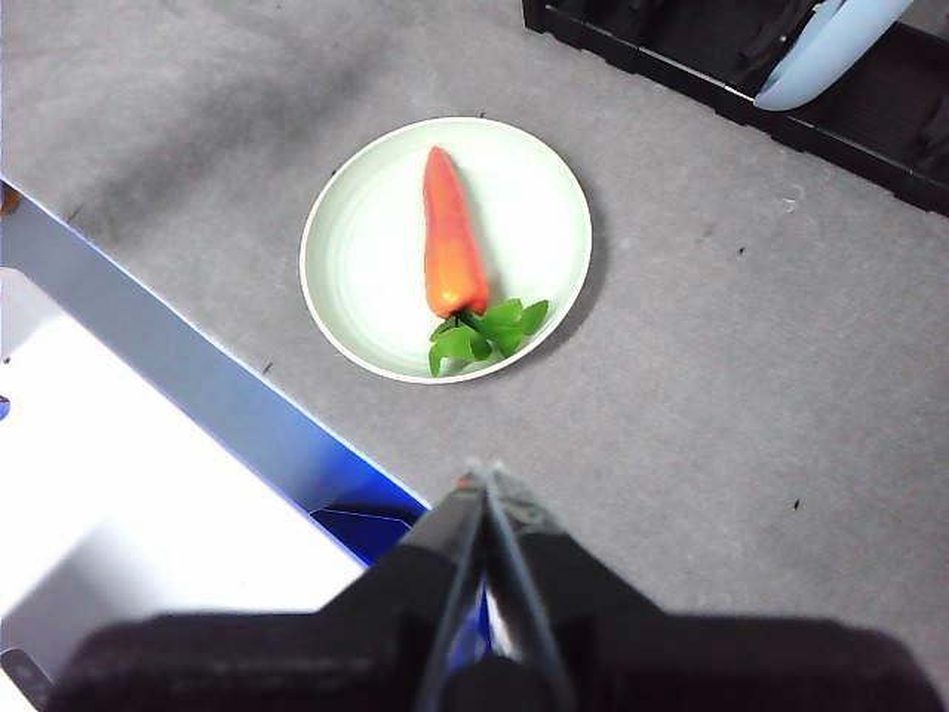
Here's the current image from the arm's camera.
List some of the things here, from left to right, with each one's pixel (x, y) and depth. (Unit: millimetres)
light green plate: [362, 248]; 481 mm
orange toy carrot: [457, 288]; 419 mm
black dish rack: [885, 120]; 454 mm

